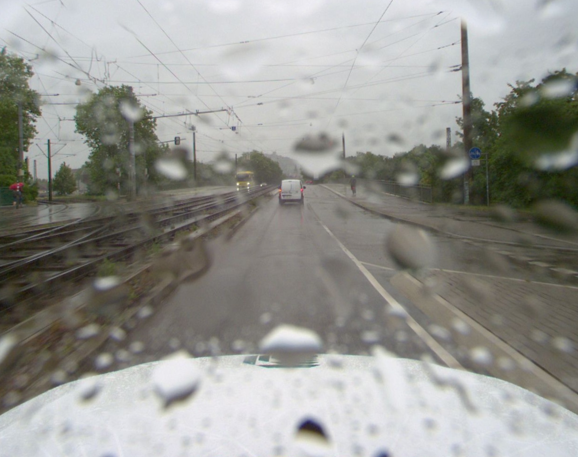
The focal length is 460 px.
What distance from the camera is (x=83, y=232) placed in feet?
47.6

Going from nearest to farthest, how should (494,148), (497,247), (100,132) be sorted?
(497,247)
(494,148)
(100,132)

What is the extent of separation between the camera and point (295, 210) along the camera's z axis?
31.2 metres

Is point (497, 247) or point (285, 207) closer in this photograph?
point (497, 247)

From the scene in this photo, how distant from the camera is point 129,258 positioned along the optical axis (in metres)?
8.01

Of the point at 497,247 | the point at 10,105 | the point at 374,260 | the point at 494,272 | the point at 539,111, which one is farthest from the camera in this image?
the point at 10,105

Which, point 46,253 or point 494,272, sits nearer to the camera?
point 494,272

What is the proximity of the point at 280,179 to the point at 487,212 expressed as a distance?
575 inches

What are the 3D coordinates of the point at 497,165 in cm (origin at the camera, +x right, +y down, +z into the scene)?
(1001, -304, 2205)

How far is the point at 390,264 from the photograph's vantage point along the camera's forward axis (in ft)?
28.5

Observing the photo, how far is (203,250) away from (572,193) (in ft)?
59.9

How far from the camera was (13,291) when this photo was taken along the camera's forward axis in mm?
6700

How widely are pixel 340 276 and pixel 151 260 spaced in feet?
10.8

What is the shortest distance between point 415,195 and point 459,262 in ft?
83.8

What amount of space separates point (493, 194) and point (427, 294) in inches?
821

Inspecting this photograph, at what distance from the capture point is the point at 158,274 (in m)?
7.27

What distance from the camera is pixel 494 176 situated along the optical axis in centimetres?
2521

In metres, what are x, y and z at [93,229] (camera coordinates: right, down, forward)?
(-6.63, 0.01, 15.36)

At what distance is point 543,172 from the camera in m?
21.4

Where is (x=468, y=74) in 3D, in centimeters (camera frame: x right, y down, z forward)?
(989, -846, 2478)

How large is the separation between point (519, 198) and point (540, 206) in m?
1.17

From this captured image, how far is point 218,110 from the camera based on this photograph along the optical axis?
3549cm

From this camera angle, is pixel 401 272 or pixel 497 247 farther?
pixel 497 247
